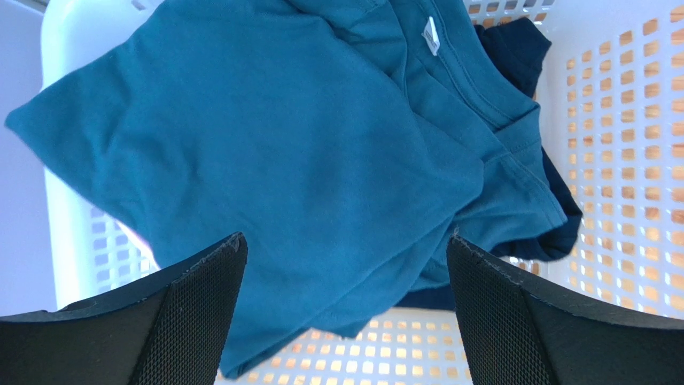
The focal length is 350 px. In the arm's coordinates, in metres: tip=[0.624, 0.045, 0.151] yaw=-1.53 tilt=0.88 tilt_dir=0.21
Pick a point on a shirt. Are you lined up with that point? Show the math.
Shirt: pixel (345, 241)
Going straight down, the gripper lands at: (370, 223)
Gap right in the image ≈ -0.016 m
Gap up in the image ≈ -0.012 m
Image right, in the arm's axes = (cos(yaw), sin(yaw)) = (cos(-1.53), sin(-1.53)) = (0.041, -0.999)
Image up, in the arm's axes = (-sin(yaw), cos(yaw)) = (0.999, 0.041)
Move = gap right × image right + gap up × image up = -0.016 × (0.041, -0.999) + (-0.012) × (0.999, 0.041) = (-0.013, 0.015) m
Goal = tip + move = (0.624, 0.045) + (-0.013, 0.015) = (0.611, 0.060) m
Distance to move = √((-0.013)² + 0.015²) = 0.01985 m
Lined up (within 0.02 m)? 0.01985 < 0.02, so yes
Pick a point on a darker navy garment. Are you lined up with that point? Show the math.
Darker navy garment: pixel (514, 40)
Going straight down, the gripper lands at: (370, 223)
Gap right in the image ≈ 0.093 m
Gap up in the image ≈ 0.122 m
Image right, in the arm's axes = (cos(yaw), sin(yaw)) = (cos(-1.53), sin(-1.53)) = (0.041, -0.999)
Image up, in the arm's axes = (-sin(yaw), cos(yaw)) = (0.999, 0.041)
Move = gap right × image right + gap up × image up = 0.093 × (0.041, -0.999) + 0.122 × (0.999, 0.041) = (0.126, -0.088) m
Goal = tip + move = (0.624, 0.045) + (0.126, -0.088) = (0.750, -0.043) m
Distance to move = √(0.126² + (-0.088)²) = 0.154 m
Lined up (within 0.02 m)? 0.154 ≥ 0.02, so no
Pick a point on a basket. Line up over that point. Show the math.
Basket: pixel (618, 120)
Going straight down, the gripper lands at: (370, 223)
Gap right in the image ≈ 0.146 m
Gap up in the image ≈ 0.064 m
Image right, in the arm's axes = (cos(yaw), sin(yaw)) = (cos(-1.53), sin(-1.53)) = (0.041, -0.999)
Image up, in the arm's axes = (-sin(yaw), cos(yaw)) = (0.999, 0.041)
Move = gap right × image right + gap up × image up = 0.146 × (0.041, -0.999) + 0.064 × (0.999, 0.041) = (0.070, -0.143) m
Goal = tip + move = (0.624, 0.045) + (0.070, -0.143) = (0.694, -0.098) m
Distance to move = √(0.070² + (-0.143)²) = 0.159 m
Lined up to begin with (within 0.02 m)? 0.159 ≥ 0.02, so no
